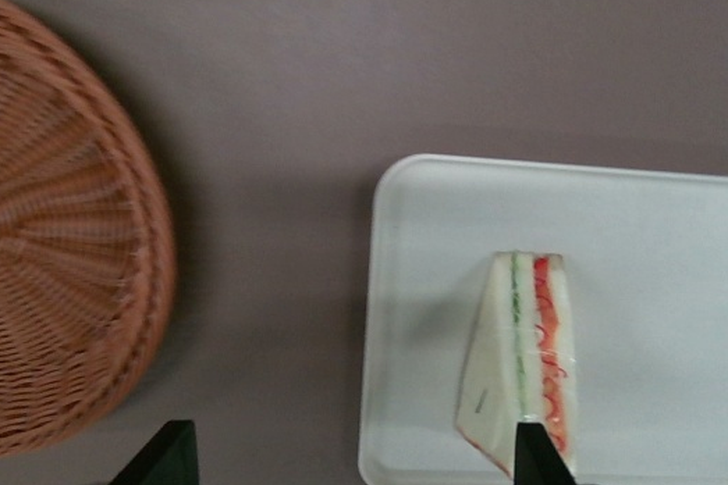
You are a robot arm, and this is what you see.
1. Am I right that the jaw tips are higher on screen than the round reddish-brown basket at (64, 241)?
No
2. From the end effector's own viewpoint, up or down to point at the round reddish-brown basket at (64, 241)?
Up
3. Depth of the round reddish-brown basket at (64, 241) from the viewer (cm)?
34.7 cm
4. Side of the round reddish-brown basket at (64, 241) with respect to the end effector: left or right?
Left
